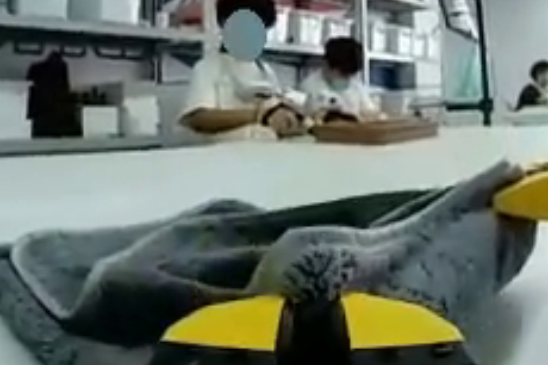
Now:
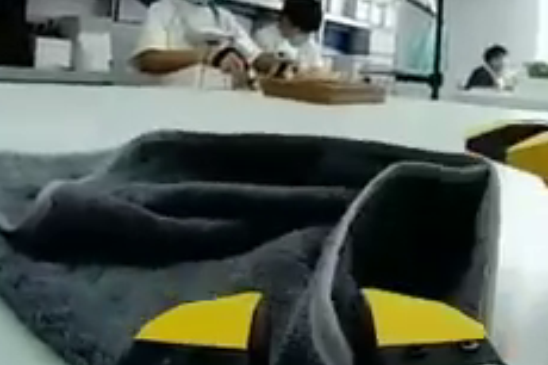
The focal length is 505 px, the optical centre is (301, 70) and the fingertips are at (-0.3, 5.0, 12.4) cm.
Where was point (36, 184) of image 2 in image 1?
[86, 264]
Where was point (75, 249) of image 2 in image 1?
[129, 329]
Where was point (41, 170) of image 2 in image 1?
[91, 247]
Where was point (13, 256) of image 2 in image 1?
[65, 338]
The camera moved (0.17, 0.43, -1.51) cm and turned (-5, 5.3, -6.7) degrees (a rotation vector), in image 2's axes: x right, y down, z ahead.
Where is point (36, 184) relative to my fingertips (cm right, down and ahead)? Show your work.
Match in image 1: (86, 264)
Lens distortion: too large to triangulate
Depth by eye ≈ 28.5 cm
Right of the camera ≈ -16.9 cm
Down from the camera ≈ 7.3 cm
From the fingertips = (right, down, depth) - fingertips = (-16.9, 7.3, 28.5) - (-0.3, 5.0, 12.4) = (-16.6, 2.3, 16.1) cm
Between the fingers? no
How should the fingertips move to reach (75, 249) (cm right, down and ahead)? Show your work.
Match in image 1: (129, 329)
Lens distortion: too large to triangulate
Depth by eye ≈ 20.7 cm
Right of the camera ≈ -10.5 cm
Down from the camera ≈ 8.3 cm
From the fingertips = (right, down, depth) - fingertips = (-10.5, 8.3, 20.7) - (-0.3, 5.0, 12.4) = (-10.2, 3.3, 8.3) cm
Between the fingers? no
